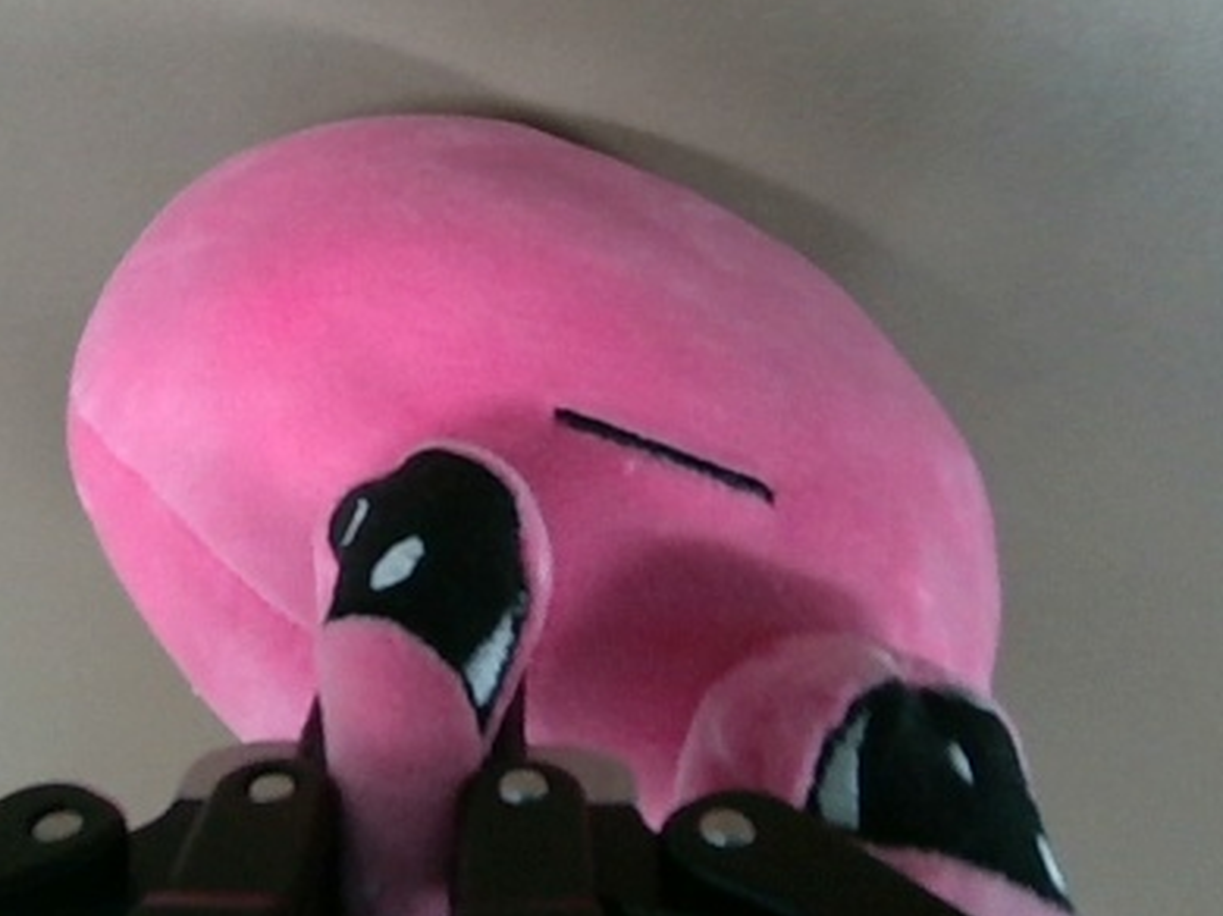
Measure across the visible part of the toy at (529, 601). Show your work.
True size ≈ 13.3 cm
Opposite edges: (194, 684), (980, 490)
Apparent size = √((980 - 194)² + (684 - 490)²) = 810 px
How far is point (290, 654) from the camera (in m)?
0.174
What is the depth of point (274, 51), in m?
0.282
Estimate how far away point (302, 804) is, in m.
0.117
